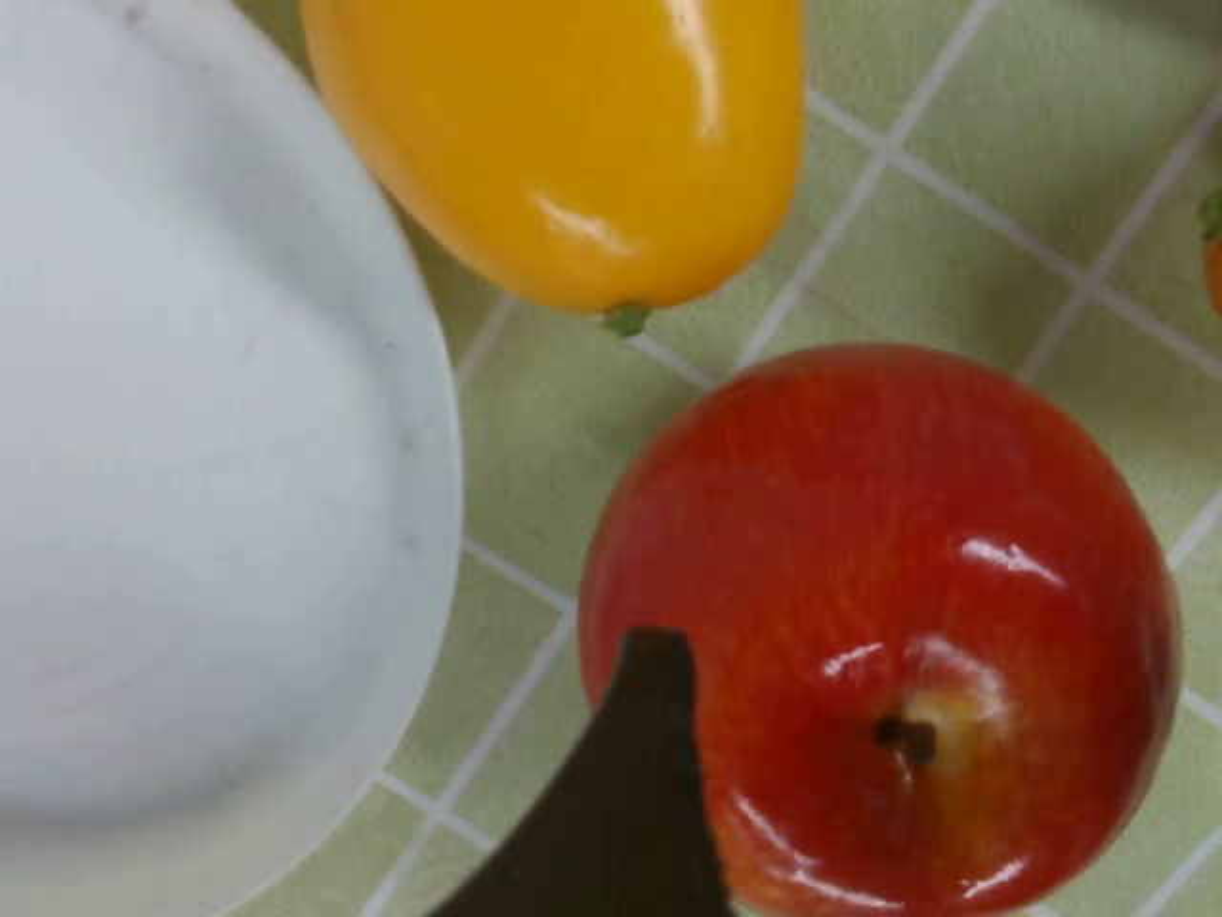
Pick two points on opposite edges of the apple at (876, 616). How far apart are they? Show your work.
Actual size ~ 7.6 cm
Endpoints: (709, 394), (1072, 875)
Size in the image = sqrt((1072 - 709)**2 + (875 - 394)**2) = 603 px
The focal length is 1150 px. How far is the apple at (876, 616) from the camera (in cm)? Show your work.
Depth = focal length * actual size / size in the image = 1150 * 7.6 / 603 = 14.5 cm
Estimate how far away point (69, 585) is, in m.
0.213
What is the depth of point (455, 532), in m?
0.186
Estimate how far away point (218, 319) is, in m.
0.200
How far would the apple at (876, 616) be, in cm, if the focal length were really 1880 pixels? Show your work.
Depth = focal length * actual size / size in the image = 1880 * 7.6 / 603 = 23.7 cm
